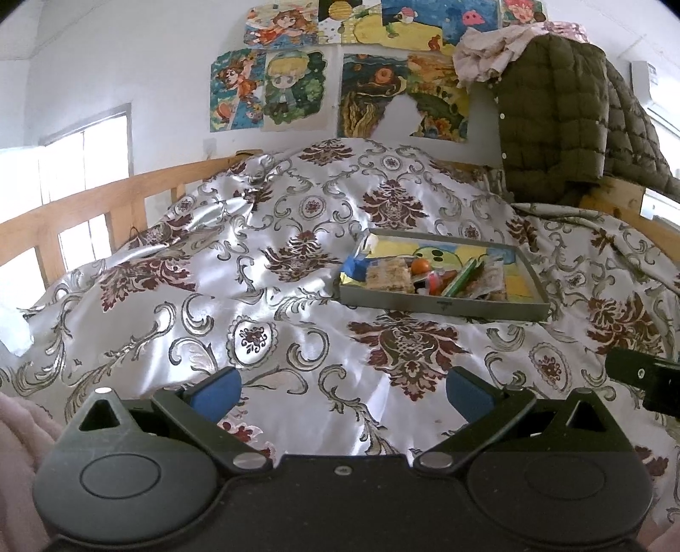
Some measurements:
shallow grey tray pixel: x=446, y=305
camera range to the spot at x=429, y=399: 32.7 centimetres
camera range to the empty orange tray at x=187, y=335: no empty orange tray in view
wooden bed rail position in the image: x=85, y=208
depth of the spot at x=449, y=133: 112.6 centimetres
